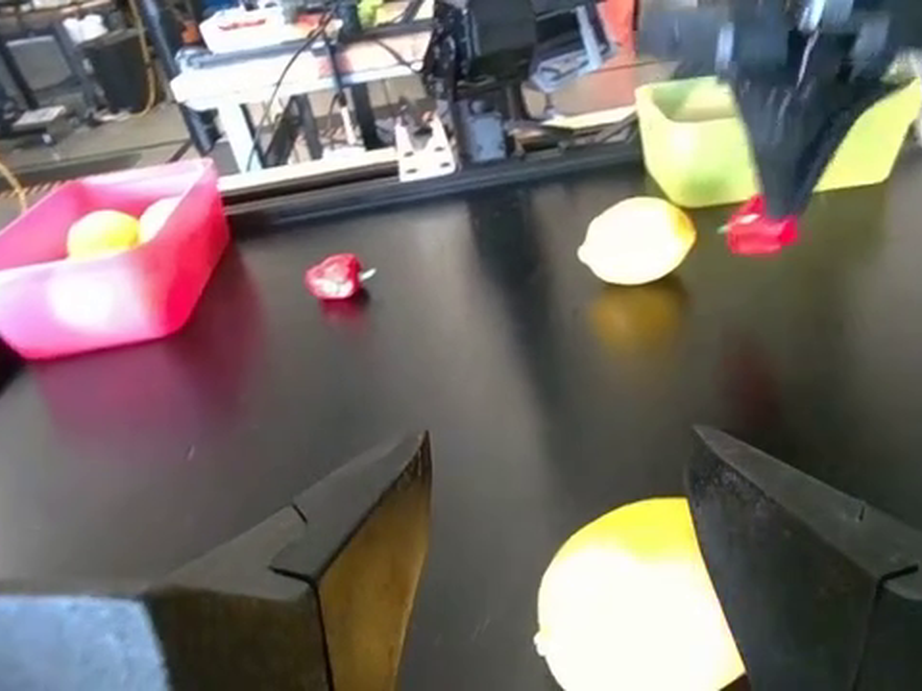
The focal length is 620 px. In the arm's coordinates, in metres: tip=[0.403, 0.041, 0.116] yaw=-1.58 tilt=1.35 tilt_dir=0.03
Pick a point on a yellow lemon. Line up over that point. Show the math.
Yellow lemon: at (636, 242)
Going straight down, the gripper lands: below the picture
Offset right in the picture ~ 0.053 m
Offset up in the picture ~ 0.269 m
Picture right, in the arm's axes = (cos(yaw), sin(yaw)) = (cos(-1.58), sin(-1.58)) = (-0.009, -1.000)
Picture up, in the arm's axes = (-sin(yaw), cos(yaw)) = (1.000, -0.009)
Move = offset right * picture right + offset up * picture up = 0.053 * (-0.009, -1.000) + 0.269 * (1.000, -0.009) = (0.269, -0.055) m
Target = tip + move = (0.403, 0.041) + (0.269, -0.055) = (0.672, -0.014) m
Distance to move = sqrt(0.269**2 + (-0.055)**2) = 0.275 m
Already lined up (within 0.02 m)? 0.275 >= 0.02, so no
